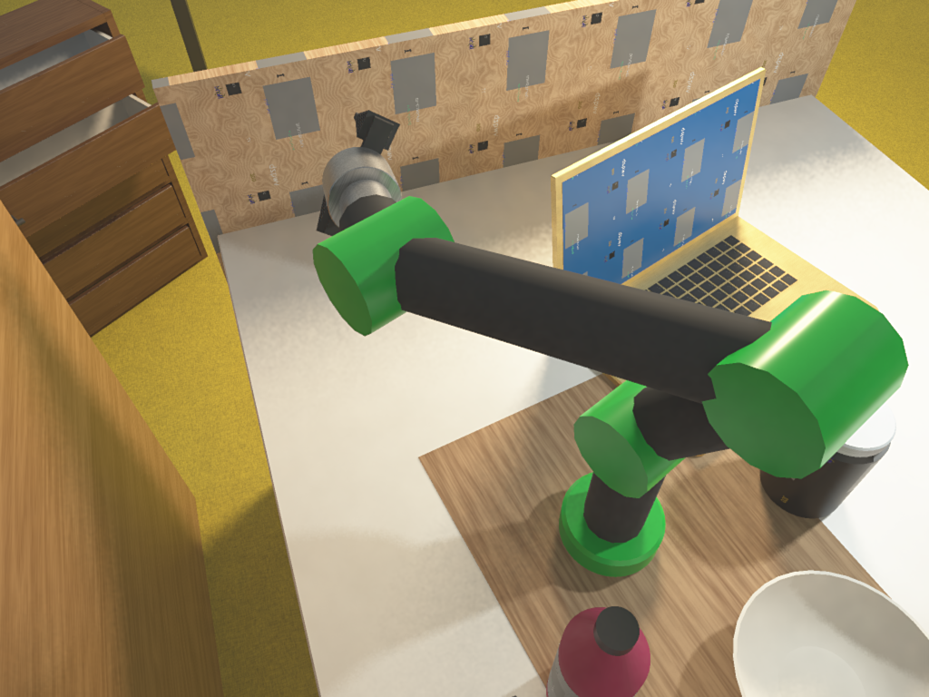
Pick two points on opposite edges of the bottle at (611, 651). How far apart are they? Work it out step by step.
Physical size ≈ 6.8 cm
Endpoints: (557, 651), (650, 651)
Apparent size = 650 - 557 = 93 px
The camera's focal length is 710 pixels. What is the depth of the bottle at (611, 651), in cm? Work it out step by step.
Distance = focal length × physical size / apparent size = 710 × 6.8 / 93 = 51.9 cm
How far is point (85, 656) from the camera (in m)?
0.752
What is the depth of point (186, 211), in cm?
185.1
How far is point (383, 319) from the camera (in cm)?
53.0
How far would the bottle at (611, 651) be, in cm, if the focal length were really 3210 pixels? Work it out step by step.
Distance = focal length × physical size / apparent size = 3210 × 6.8 / 93 = 234.7 cm
